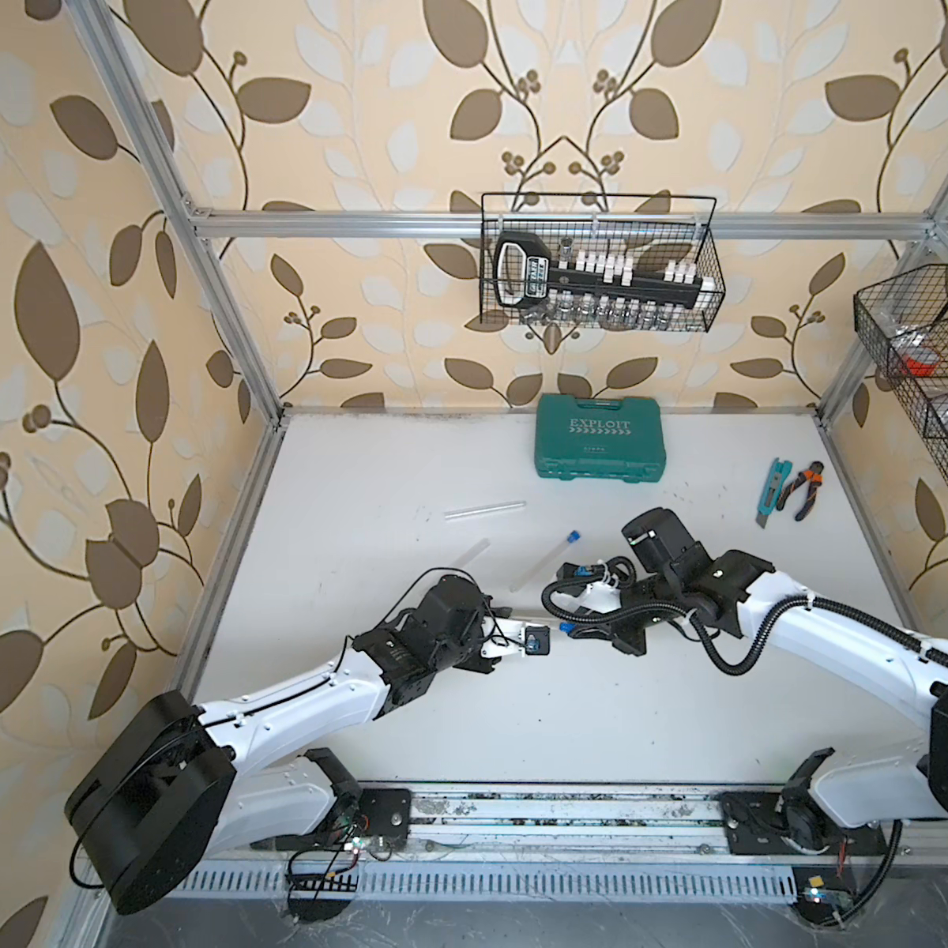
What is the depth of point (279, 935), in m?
0.683
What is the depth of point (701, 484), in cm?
111.0
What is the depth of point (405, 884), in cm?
71.6
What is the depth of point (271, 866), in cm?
72.5
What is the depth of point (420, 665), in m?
0.645
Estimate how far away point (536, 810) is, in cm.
76.9
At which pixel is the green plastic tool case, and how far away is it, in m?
(632, 448), 1.110 m
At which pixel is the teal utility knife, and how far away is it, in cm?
(777, 474), 111.2 cm
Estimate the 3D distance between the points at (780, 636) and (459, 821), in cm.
49.6
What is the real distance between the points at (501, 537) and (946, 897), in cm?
75.2
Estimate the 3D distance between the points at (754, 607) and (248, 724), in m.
0.468
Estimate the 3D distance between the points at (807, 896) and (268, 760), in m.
0.668
